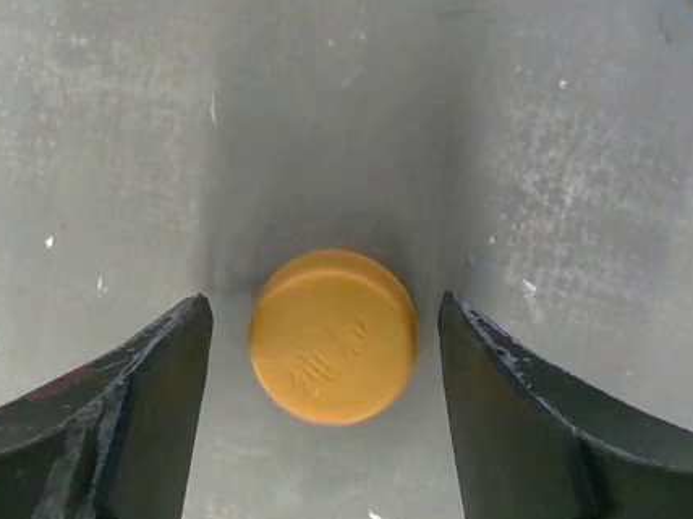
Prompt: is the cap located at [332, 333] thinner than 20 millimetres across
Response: no

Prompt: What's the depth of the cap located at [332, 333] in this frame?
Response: 142 millimetres

